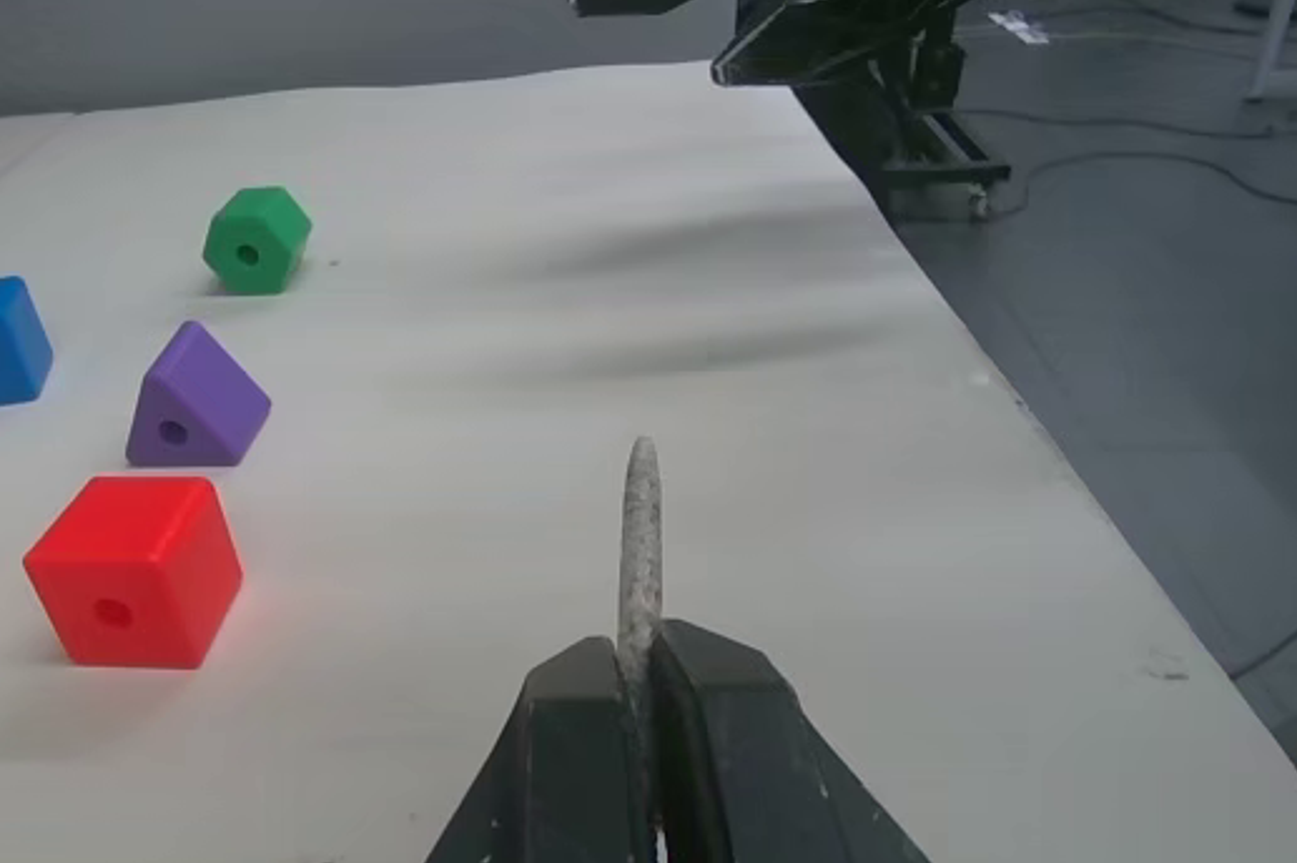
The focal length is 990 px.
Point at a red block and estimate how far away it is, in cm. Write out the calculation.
Position in the image: (134, 570)
Edges: (28, 571), (242, 571)
Span in pixels = 242 - 28 = 214 px
True span ≈ 4.2 cm
Depth = focal length · true span / span in pixels = 990 · 4.2 / 214 = 19.4 cm
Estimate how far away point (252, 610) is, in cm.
21.6
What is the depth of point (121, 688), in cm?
20.0
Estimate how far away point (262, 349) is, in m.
0.313
